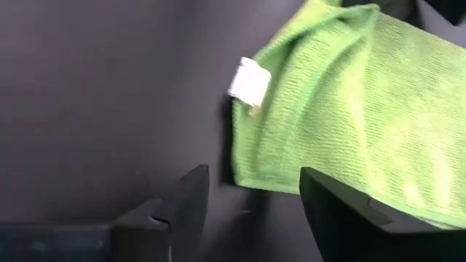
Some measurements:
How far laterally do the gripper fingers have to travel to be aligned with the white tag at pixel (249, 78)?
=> left by 0.2 centimeters
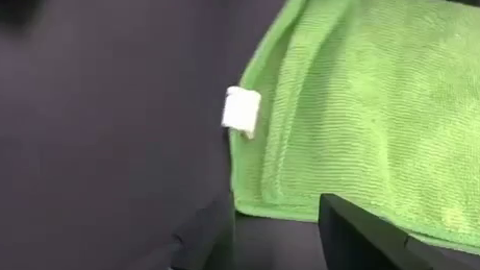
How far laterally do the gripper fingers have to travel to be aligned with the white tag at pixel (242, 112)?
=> left by 1.3 centimeters
